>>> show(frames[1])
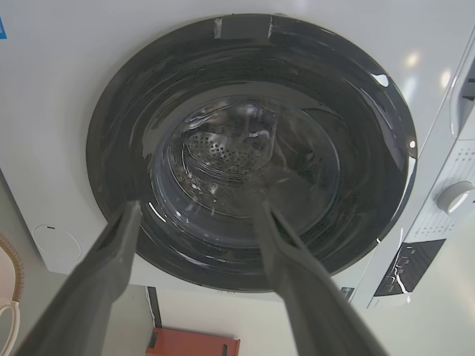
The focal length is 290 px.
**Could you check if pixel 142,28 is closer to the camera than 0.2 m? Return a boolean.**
false

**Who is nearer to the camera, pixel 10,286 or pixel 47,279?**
Pixel 10,286 is nearer.

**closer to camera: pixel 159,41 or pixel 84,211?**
I'd say pixel 159,41.

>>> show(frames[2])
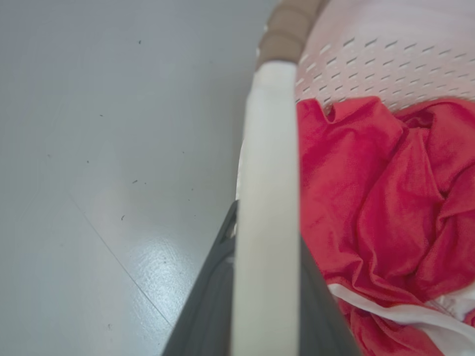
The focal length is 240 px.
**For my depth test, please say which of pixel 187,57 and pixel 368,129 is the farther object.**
Pixel 187,57 is more distant.

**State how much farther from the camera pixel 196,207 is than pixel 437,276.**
Pixel 196,207 is farther by 0.058 m.

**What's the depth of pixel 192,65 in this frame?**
Approximately 0.205 m.

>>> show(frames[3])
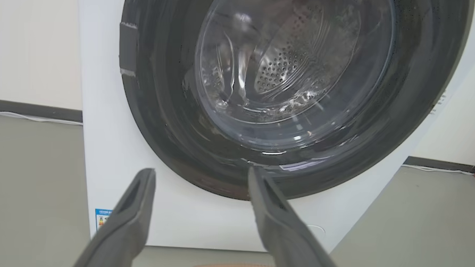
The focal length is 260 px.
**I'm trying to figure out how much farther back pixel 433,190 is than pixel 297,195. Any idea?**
Depth difference is 0.739 m.

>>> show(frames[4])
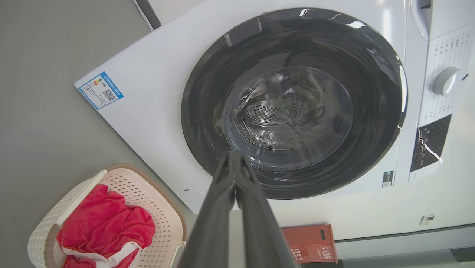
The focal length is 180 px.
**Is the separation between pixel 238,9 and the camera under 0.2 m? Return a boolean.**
false

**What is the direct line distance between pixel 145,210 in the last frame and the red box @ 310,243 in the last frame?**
Just about 1.706 m.

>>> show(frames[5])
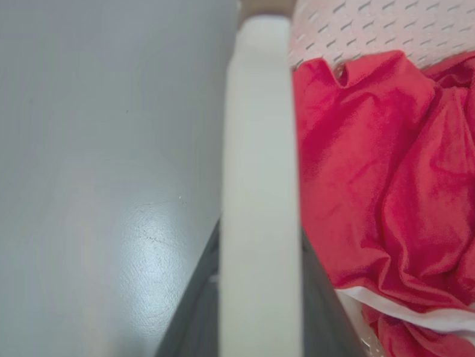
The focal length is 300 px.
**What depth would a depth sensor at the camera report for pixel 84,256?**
It's 0.247 m away.

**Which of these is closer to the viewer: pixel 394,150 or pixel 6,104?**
It's pixel 394,150.

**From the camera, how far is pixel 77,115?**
0.256 m, roughly.

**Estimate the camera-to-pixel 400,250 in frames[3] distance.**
About 0.835 m from the camera.

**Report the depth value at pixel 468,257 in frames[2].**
That's 0.129 m.

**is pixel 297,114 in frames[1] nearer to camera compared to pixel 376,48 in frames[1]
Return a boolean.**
false

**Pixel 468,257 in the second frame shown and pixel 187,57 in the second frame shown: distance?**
That's roughly 0.245 m.

